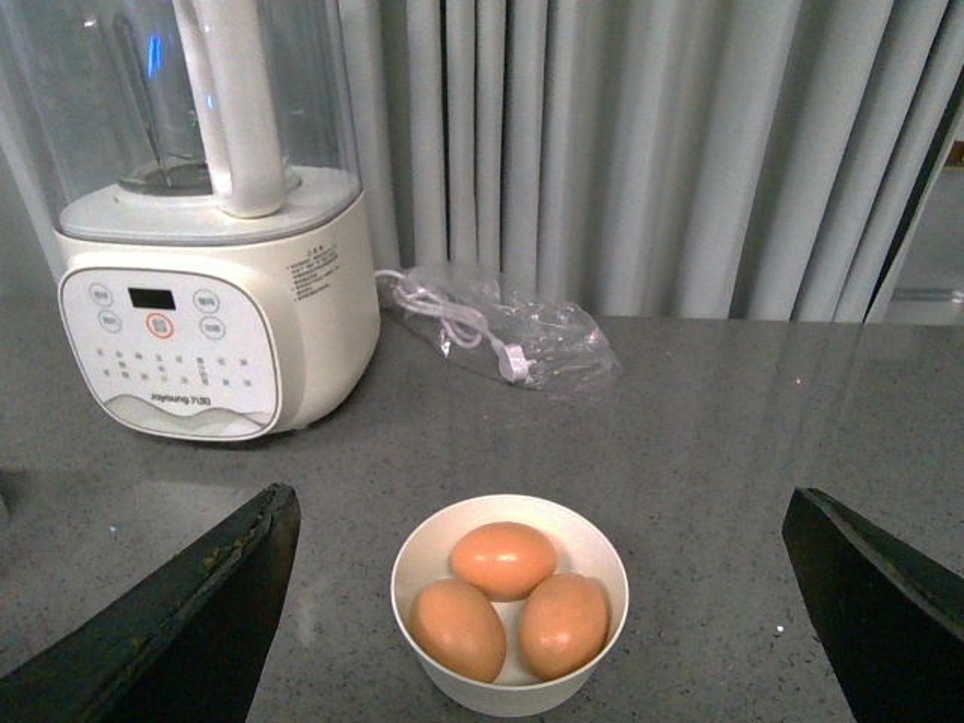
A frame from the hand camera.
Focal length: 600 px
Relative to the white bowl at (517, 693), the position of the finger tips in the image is higher.
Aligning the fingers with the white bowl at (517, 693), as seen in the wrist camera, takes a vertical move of 18.0 centimetres down.
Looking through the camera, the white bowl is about 25.7 centimetres away.
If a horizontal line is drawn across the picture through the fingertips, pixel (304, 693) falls below it.
